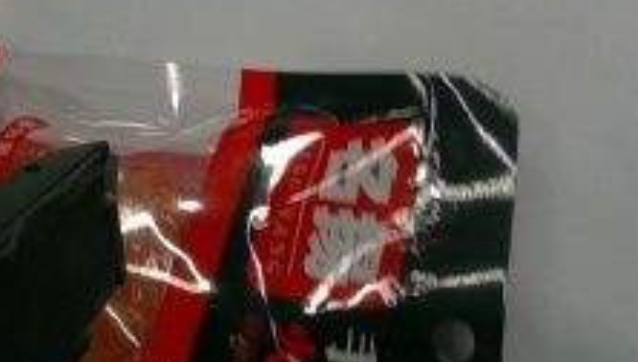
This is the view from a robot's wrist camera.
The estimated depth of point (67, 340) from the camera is 7.7 cm.
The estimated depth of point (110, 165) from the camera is 8.7 cm.
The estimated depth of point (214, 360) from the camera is 12.8 cm.
